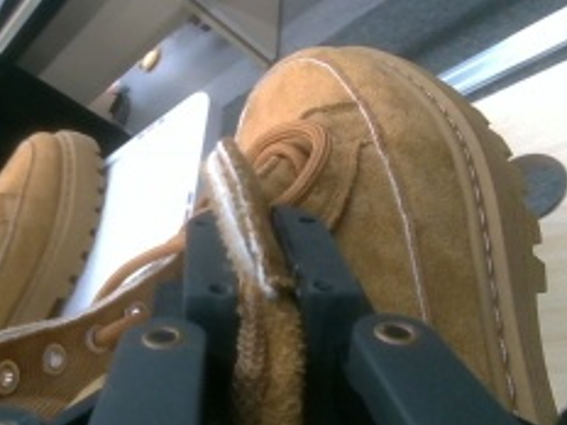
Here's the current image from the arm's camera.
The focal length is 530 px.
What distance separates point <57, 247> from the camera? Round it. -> around 0.35 m
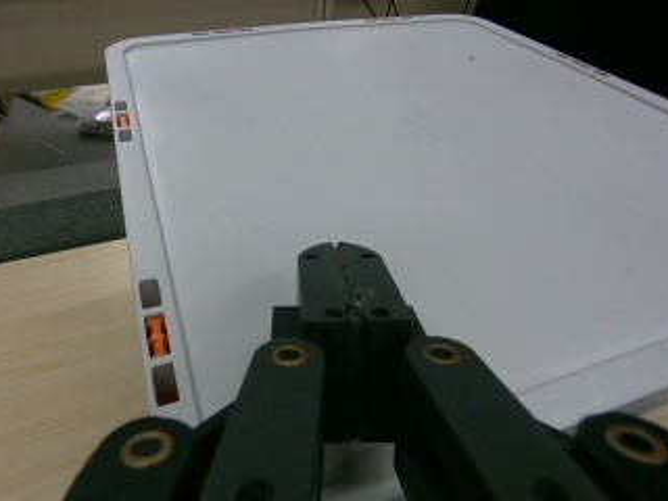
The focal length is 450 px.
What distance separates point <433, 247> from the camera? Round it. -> around 0.14 m
